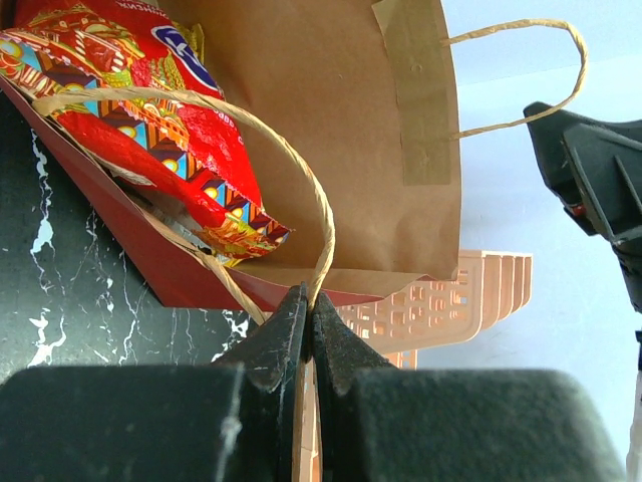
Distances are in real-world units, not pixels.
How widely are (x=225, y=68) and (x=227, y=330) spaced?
0.289 metres

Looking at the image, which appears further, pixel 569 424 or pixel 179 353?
pixel 179 353

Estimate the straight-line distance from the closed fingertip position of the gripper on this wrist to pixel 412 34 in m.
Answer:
0.216

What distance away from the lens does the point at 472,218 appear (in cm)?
86.2

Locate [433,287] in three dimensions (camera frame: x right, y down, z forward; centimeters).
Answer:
(11.9, 4.3, 38.9)

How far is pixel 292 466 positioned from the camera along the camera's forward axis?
72mm

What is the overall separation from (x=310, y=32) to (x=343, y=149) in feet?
0.308

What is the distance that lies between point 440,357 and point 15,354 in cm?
80.2

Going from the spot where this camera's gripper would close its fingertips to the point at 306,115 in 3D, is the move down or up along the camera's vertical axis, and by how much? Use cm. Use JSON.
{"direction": "up", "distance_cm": 12.9}

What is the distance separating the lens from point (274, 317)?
0.105 metres

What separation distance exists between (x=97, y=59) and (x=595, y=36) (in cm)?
81.7

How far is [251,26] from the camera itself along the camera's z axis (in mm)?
316

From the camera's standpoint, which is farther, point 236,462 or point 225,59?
point 225,59

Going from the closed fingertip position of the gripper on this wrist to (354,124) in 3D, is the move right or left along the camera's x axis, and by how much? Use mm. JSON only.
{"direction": "right", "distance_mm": 36}

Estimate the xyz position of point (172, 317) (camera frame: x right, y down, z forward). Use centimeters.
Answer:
(-14.8, 7.7, 41.0)

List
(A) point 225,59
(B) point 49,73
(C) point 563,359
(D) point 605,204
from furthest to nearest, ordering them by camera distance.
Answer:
(C) point 563,359
(A) point 225,59
(D) point 605,204
(B) point 49,73

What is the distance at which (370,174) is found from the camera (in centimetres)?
33.9

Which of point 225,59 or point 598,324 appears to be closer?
point 225,59

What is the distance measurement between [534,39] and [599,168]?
23.21 inches

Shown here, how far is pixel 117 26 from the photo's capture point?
0.246 meters

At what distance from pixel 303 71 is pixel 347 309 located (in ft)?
0.836

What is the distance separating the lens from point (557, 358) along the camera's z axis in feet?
2.505

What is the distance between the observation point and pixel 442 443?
29mm

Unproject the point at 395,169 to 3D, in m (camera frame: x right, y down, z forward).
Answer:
(0.069, -0.063, 0.333)

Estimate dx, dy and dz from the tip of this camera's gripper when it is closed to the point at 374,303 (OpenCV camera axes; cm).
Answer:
(6.8, 4.6, 27.8)

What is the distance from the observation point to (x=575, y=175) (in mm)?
262

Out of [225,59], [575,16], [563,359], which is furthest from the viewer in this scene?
[563,359]
